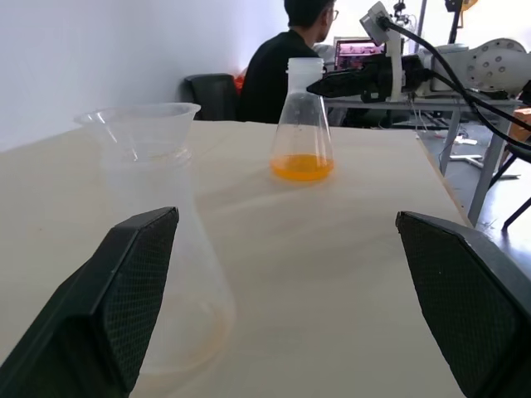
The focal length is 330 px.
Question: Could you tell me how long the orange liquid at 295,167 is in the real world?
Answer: 8.6 cm

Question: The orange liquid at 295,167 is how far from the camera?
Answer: 43.7 cm

